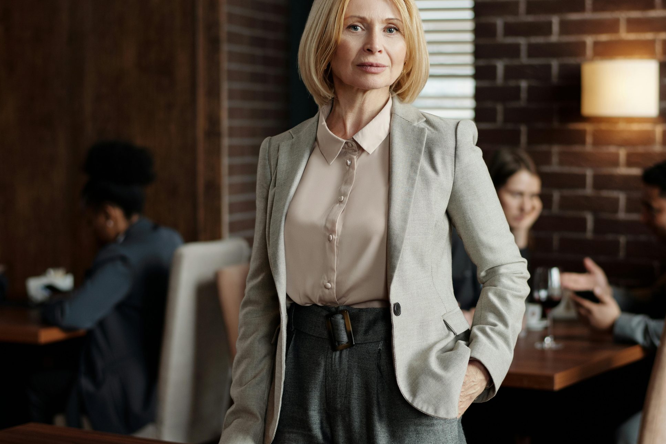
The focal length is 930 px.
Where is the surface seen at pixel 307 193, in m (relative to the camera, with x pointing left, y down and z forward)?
(0.04, -0.05, 1.55)

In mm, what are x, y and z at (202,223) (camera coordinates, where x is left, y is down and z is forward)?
(603, 8, 4340)

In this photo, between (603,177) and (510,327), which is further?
(603,177)

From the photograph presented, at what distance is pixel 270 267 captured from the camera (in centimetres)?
160

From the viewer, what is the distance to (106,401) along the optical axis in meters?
3.23

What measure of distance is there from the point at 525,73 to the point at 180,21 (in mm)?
1602

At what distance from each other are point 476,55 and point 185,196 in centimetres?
148

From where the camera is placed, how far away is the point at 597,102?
11.5 feet

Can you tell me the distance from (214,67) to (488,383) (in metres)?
3.08

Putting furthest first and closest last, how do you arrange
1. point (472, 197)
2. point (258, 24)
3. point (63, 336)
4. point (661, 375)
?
1. point (258, 24)
2. point (63, 336)
3. point (661, 375)
4. point (472, 197)

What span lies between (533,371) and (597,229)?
1.35 metres

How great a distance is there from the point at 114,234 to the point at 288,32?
1719 millimetres

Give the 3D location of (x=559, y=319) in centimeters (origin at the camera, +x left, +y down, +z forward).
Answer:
(-84, 36, 340)

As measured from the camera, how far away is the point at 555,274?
2.87 m

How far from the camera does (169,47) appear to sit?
171 inches

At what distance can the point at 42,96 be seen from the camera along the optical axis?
15.2ft

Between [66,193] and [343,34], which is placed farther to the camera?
[66,193]

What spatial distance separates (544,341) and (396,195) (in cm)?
162

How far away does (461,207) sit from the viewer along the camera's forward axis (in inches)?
58.8

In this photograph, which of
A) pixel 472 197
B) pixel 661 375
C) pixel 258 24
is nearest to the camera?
pixel 472 197

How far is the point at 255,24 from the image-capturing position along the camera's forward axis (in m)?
4.47

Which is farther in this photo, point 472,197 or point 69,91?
point 69,91

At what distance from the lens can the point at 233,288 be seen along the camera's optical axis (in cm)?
308
